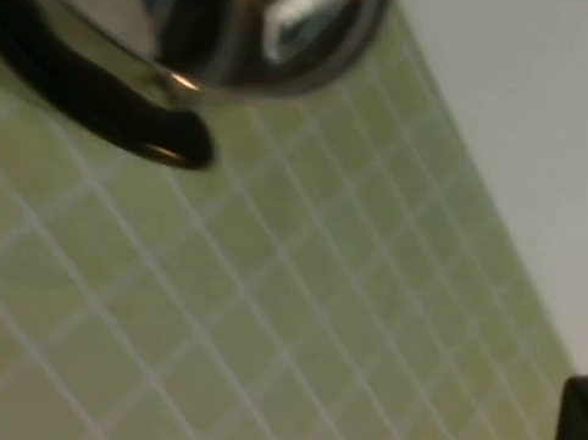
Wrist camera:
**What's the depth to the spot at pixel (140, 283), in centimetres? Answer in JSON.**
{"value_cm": 41.8}

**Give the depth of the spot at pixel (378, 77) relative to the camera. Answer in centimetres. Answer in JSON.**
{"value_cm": 56.1}

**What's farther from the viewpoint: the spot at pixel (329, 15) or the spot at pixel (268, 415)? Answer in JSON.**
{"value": "spot at pixel (268, 415)"}

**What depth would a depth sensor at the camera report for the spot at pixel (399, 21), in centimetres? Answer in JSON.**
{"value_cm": 58.2}

